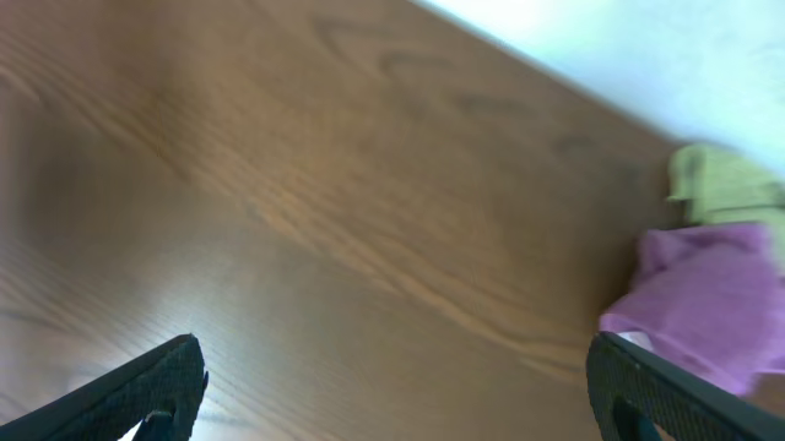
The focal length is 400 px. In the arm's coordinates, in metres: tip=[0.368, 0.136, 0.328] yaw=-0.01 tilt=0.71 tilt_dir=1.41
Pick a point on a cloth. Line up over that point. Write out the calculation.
Cloth: at (704, 300)
Spot straight below the gripper: (348, 336)
Offset right in the picture ≈ 0.358 m
Offset up in the picture ≈ 0.038 m
Picture right, in the arm's axes = (cos(yaw), sin(yaw)) = (cos(-0.01), sin(-0.01)) = (1.000, -0.010)
Picture up, in the arm's axes = (-sin(yaw), cos(yaw)) = (0.010, 1.000)
Move = offset right × picture right + offset up × picture up = 0.358 × (1.000, -0.010) + 0.038 × (0.010, 1.000) = (0.358, 0.034) m
New position = tip + move = (0.368, 0.136) + (0.358, 0.034) = (0.726, 0.170) m
Distance to move = √(0.358² + 0.034²) = 0.360 m
Lined up before moving (within 0.02 m)? 0.360 ≥ 0.02, so no
